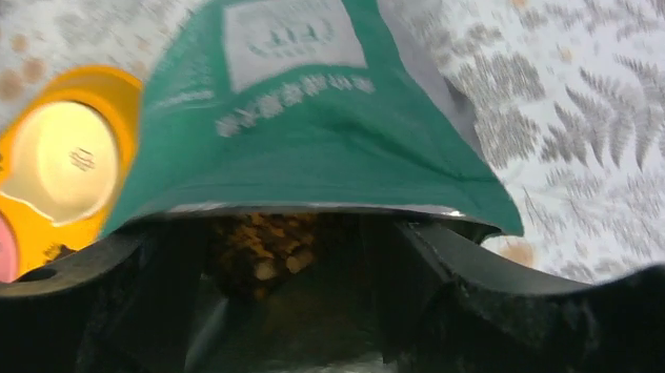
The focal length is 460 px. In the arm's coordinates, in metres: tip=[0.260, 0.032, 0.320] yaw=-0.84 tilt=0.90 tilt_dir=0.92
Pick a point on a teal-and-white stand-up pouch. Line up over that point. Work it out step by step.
Teal-and-white stand-up pouch: at (307, 115)
Spot straight below the gripper: (282, 189)
Error right in the picture ≈ 0.007 m
Error up in the picture ≈ 0.024 m
Picture right, in the arm's axes = (cos(yaw), sin(yaw)) = (cos(-0.84), sin(-0.84)) = (0.667, -0.745)
Picture up, in the arm's axes = (-sin(yaw), cos(yaw)) = (0.745, 0.667)
Move = error right · picture right + error up · picture up = 0.007 · (0.667, -0.745) + 0.024 · (0.745, 0.667) = (0.023, 0.011) m
Goal = tip + move = (0.260, 0.032) + (0.023, 0.011) = (0.283, 0.043) m
Distance to move = √(0.023² + 0.011²) = 0.025 m
Lined up to begin with (within 0.02 m)? 0.025 ≥ 0.02, so no
